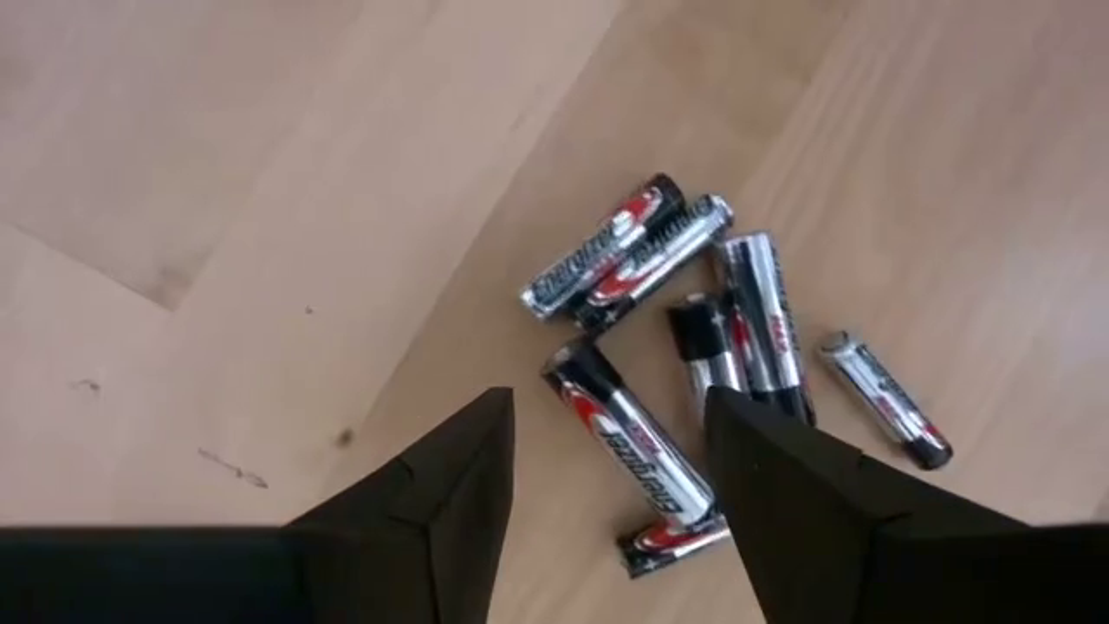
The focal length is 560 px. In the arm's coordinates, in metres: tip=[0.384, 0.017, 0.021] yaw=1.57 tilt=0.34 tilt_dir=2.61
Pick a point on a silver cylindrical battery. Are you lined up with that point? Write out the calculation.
Silver cylindrical battery: pixel (699, 328)
Going straight down, the gripper lands at: (595, 402)
Gap right in the picture ≈ 0.024 m
Gap up in the picture ≈ 0.015 m
Picture right, in the arm's axes = (cos(yaw), sin(yaw)) = (cos(1.57), sin(1.57)) = (0.001, 1.000)
Picture up, in the arm's axes = (-sin(yaw), cos(yaw)) = (-1.000, 0.001)
Move = gap right × picture right + gap up × picture up = 0.024 × (0.001, 1.000) + 0.015 × (-1.000, 0.001) = (-0.015, 0.024) m
Goal = tip + move = (0.384, 0.017) + (-0.015, 0.024) = (0.369, 0.041) m
Length of the move = √((-0.015)² + 0.024²) = 0.028 m
Lined up (within 0.02 m)? 0.028 ≥ 0.02, so no
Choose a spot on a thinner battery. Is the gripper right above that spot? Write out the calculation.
Thinner battery: pixel (652, 207)
Going straight down, the gripper lands at: (595, 402)
Gap right in the picture ≈ 0.014 m
Gap up in the picture ≈ 0.042 m
Picture right, in the arm's axes = (cos(yaw), sin(yaw)) = (cos(1.57), sin(1.57)) = (0.001, 1.000)
Picture up, in the arm's axes = (-sin(yaw), cos(yaw)) = (-1.000, 0.001)
Move = gap right × picture right + gap up × picture up = 0.014 × (0.001, 1.000) + 0.042 × (-1.000, 0.001) = (-0.042, 0.014) m
Goal = tip + move = (0.384, 0.017) + (-0.042, 0.014) = (0.342, 0.031) m
Length of the move = √((-0.042)² + 0.014²) = 0.044 m
Lined up (within 0.02 m)? 0.044 ≥ 0.02, so no
